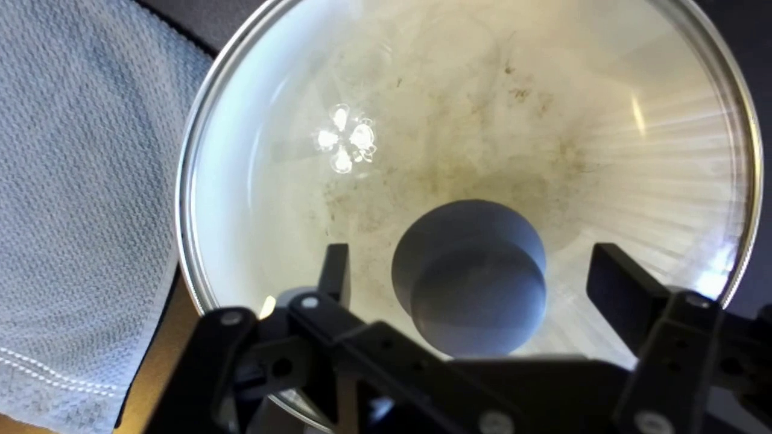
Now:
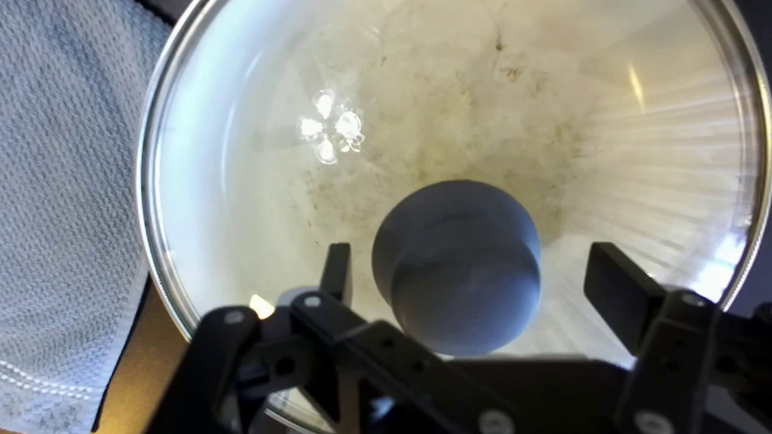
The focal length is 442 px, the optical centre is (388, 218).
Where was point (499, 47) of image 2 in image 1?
[508, 70]
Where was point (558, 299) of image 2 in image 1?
[563, 306]
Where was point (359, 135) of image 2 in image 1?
[372, 146]
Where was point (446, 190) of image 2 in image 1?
[460, 208]
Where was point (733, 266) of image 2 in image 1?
[727, 274]
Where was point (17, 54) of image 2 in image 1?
[58, 74]
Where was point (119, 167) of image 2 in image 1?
[150, 179]
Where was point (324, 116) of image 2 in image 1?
[340, 128]
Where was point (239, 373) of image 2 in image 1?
on the gripper
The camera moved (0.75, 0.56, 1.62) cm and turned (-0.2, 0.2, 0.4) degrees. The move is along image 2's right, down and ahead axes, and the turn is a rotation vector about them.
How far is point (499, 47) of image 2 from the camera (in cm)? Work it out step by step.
Same point in image 1: (508, 70)
Lens distortion: small
Corrected for the turn = (508, 70) rotated by (0.2, -0.2, -0.4) degrees = (505, 68)
Parallax in y = 68 − 47 = 21 px
Pixels from centre = 68 − 218 = -150 px
Depth = (focal length × move down − pixels from centre × move ahead) / parallax = (442 × 0.56 − (-150) × 1.62) / 21 = (247.52 − (-243)) / 21 = 490.52 / 21 = 23.4 cm
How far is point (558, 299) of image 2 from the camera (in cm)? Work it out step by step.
Same point in image 1: (563, 306)
Lens distortion: small
Corrected for the turn = (563, 306) rotated by (0.2, -0.2, -0.4) degrees = (562, 303)
Parallax in x = 562 − 558 = 4 px, too small to triangulate
Depth by eye ≈ 27.3 cm
